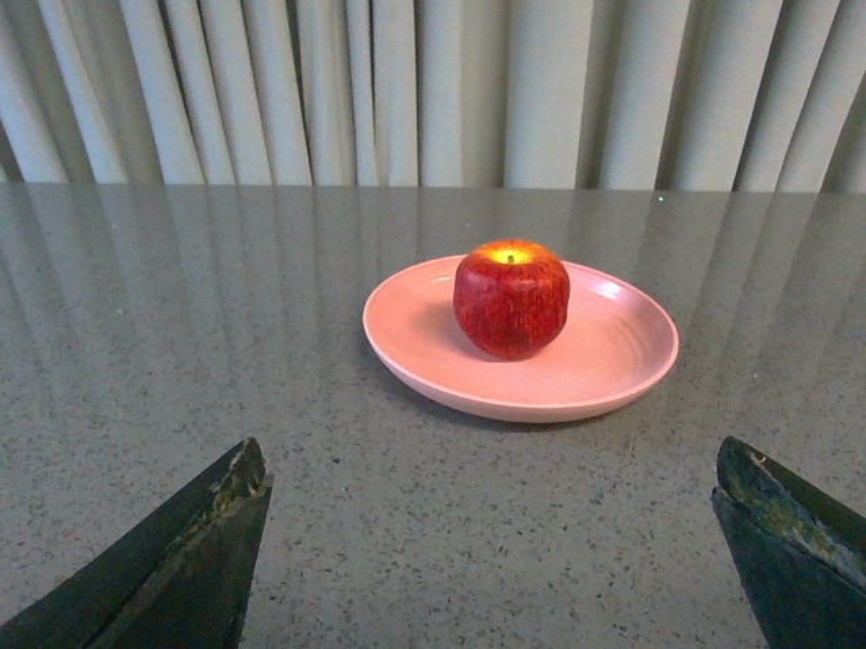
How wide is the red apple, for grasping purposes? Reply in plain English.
2.6 inches, roughly.
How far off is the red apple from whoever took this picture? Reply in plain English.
Somewhere near 11.9 inches.
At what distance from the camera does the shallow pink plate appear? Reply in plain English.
It's about 13.6 inches away.
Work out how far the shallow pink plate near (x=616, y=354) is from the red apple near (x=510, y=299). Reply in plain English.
Roughly 3.6 inches.
